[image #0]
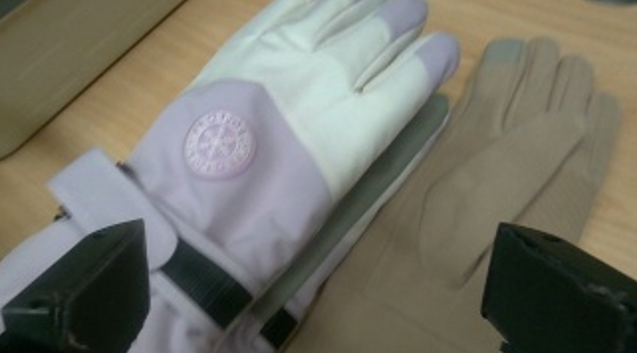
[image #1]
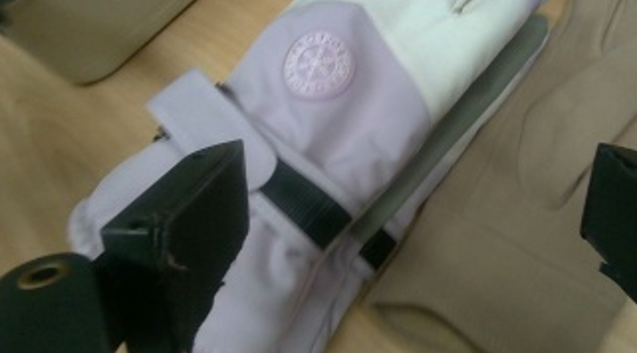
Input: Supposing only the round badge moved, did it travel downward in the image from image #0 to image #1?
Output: No.
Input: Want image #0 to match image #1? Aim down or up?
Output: Down.
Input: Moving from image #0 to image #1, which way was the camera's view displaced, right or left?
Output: Left.
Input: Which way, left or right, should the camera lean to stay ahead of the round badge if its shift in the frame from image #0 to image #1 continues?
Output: Right.
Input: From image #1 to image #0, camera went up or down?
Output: Up.
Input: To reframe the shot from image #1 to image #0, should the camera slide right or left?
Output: Right.
